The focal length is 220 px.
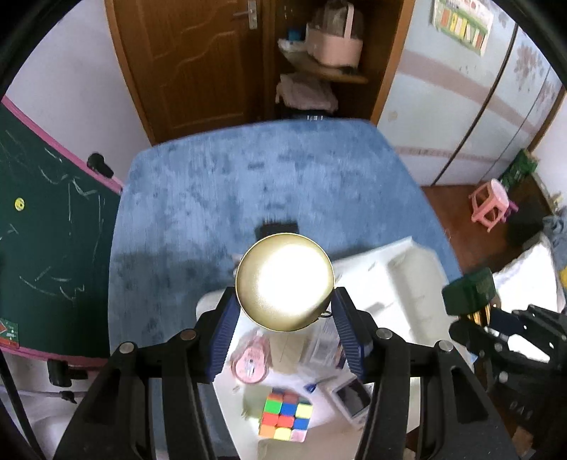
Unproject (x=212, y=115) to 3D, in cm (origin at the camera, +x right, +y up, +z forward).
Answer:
(-47.0, 80.4, 122.2)

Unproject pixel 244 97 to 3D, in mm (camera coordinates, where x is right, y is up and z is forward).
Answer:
(-252, 881, 1161)

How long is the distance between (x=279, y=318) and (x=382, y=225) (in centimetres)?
32.6

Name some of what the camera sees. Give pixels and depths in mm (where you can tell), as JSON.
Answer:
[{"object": "pink tape roll", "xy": [250, 363], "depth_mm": 243}, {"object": "pink stool", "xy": [491, 205]}, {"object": "round gold tin", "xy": [284, 281], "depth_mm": 98}, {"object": "green chalkboard", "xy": [46, 226]}, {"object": "wooden door", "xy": [198, 64], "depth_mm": 872}, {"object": "blue table", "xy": [220, 191], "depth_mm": 387}]

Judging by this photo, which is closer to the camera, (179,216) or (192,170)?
(179,216)

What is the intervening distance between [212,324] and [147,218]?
368 mm

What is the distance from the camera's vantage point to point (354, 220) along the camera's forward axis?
367 mm

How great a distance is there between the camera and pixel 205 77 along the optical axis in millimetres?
964

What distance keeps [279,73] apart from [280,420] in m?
1.447

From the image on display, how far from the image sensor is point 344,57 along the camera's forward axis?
2.040 feet

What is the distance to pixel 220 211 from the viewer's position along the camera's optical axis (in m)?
0.366

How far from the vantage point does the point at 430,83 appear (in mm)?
584

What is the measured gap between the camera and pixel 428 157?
1037mm

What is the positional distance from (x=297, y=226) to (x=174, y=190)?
25.3 centimetres

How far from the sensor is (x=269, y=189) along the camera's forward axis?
0.392 meters

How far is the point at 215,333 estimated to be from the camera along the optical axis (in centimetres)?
7.4

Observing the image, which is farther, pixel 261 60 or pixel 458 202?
pixel 458 202

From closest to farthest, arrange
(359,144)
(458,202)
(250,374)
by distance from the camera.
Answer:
(250,374) < (359,144) < (458,202)
